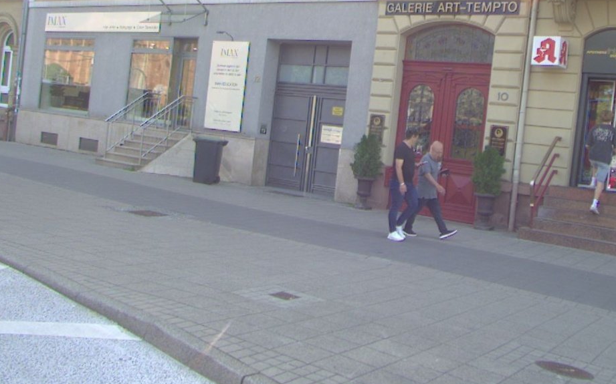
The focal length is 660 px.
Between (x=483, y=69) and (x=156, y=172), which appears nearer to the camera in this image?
(x=483, y=69)

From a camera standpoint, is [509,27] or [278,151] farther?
[278,151]

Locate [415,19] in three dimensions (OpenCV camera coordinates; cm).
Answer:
(228, -350, 1363)

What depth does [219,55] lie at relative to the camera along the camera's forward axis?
17.2 metres

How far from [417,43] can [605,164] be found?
4.97 meters

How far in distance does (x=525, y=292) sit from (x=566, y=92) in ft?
20.3

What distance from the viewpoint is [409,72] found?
46.5 feet

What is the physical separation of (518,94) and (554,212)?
243 cm

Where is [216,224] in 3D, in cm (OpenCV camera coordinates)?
(-136, 45, 1005)

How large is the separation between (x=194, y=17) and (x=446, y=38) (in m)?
7.40

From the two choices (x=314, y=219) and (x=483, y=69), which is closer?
(x=314, y=219)

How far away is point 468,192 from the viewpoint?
526 inches

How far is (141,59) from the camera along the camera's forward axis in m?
19.7

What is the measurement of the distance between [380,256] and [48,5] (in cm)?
1747

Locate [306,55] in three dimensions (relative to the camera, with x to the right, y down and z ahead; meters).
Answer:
(-0.02, -3.28, 16.32)

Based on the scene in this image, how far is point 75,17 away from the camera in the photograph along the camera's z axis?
20822 mm

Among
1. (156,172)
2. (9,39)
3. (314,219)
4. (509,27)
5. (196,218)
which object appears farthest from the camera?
(9,39)

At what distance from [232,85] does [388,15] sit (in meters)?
4.76

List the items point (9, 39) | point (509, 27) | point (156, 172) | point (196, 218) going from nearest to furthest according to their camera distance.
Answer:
1. point (196, 218)
2. point (509, 27)
3. point (156, 172)
4. point (9, 39)

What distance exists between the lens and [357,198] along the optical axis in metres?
14.6

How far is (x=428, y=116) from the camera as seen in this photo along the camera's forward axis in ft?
45.6

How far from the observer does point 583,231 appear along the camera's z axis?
35.3 feet

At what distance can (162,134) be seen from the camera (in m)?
17.8
